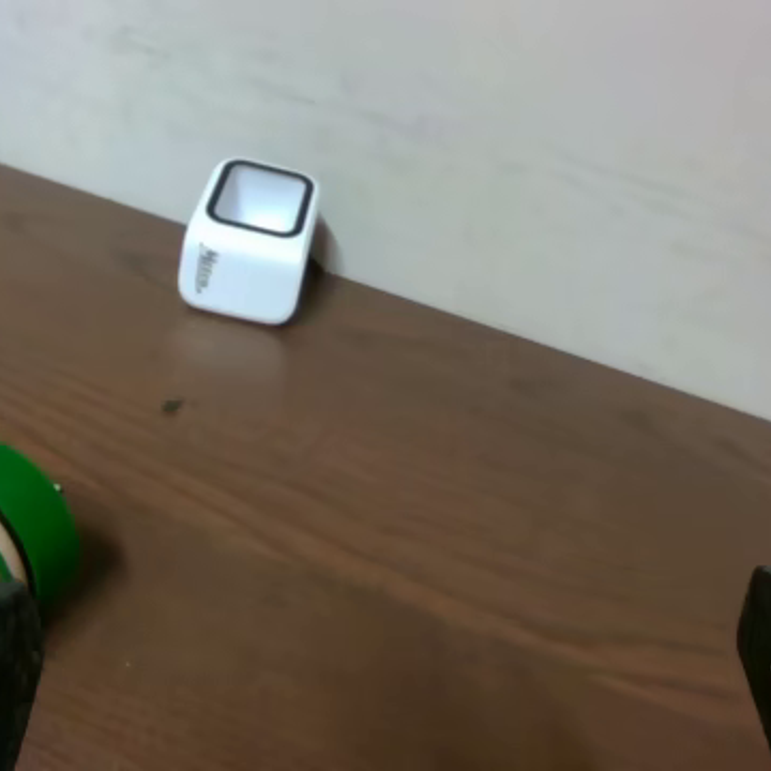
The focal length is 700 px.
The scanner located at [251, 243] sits 474 millimeters from the camera.
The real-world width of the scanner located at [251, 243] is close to 85 millimeters.
